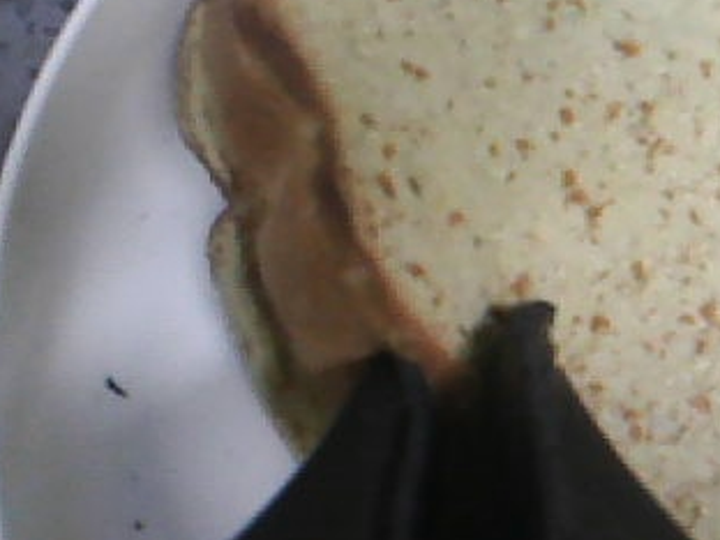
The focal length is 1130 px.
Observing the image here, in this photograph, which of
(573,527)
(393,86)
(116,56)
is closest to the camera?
(573,527)

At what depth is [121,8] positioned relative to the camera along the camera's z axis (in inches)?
5.72

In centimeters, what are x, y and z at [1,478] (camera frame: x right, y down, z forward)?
(-4.1, 2.4, 13.9)

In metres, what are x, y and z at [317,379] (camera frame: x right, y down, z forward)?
(-0.005, 0.013, 0.138)

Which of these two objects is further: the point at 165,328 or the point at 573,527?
the point at 165,328

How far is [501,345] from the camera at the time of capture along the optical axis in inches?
4.85

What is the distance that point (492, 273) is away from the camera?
4.99 inches

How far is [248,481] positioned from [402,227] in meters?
0.047

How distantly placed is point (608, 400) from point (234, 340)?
0.052 metres

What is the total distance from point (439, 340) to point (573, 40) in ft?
0.126

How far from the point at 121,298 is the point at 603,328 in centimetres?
6.4

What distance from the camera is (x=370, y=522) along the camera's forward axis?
8.8 centimetres

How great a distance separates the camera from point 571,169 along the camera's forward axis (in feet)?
0.418

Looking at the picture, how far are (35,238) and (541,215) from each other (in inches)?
2.48

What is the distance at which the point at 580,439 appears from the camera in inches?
4.01

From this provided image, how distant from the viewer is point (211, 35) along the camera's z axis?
13.6 centimetres

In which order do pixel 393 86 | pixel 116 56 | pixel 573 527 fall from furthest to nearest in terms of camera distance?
pixel 116 56 > pixel 393 86 > pixel 573 527

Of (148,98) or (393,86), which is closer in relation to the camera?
(393,86)

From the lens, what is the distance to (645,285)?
12.8cm

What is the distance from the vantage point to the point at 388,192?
126 mm

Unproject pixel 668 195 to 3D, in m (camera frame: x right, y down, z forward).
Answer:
(0.036, -0.009, 0.130)

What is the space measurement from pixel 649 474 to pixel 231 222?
60mm
